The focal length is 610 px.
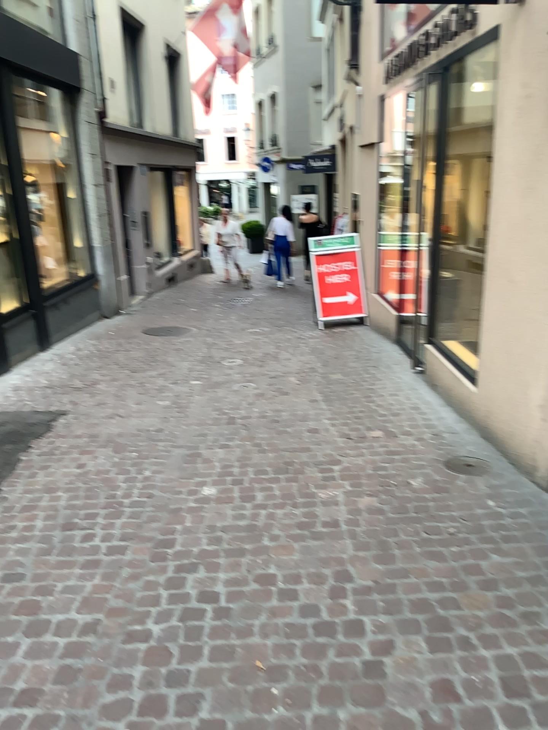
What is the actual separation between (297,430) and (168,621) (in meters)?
2.08

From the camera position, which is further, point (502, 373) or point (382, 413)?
point (382, 413)

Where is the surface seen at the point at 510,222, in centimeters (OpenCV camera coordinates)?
(130, -74, 332)

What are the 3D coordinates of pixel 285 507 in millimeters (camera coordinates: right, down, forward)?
(65, 778, 3133)

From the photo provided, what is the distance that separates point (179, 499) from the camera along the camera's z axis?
10.7 ft

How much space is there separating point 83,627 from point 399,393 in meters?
3.22

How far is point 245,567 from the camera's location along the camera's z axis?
8.56ft

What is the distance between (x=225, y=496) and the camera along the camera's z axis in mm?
3291

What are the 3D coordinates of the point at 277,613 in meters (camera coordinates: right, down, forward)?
(0.02, 0.97, 2.30)

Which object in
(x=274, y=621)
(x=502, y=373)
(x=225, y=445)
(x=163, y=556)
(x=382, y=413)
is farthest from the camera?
(x=382, y=413)

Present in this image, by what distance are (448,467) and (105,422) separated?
2.48 m

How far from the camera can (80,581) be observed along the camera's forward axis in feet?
8.36

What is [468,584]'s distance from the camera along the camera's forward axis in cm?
241

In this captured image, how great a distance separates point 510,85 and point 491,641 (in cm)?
266

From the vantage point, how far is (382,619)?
224 cm

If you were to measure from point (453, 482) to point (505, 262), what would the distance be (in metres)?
1.26

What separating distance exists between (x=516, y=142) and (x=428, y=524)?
2025 millimetres

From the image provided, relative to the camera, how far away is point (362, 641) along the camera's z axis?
83.7 inches

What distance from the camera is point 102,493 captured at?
336 centimetres

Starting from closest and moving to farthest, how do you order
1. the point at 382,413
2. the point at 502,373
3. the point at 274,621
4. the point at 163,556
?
1. the point at 274,621
2. the point at 163,556
3. the point at 502,373
4. the point at 382,413

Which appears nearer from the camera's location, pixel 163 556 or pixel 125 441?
pixel 163 556

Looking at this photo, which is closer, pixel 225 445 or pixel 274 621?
pixel 274 621

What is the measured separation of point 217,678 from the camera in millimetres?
1991
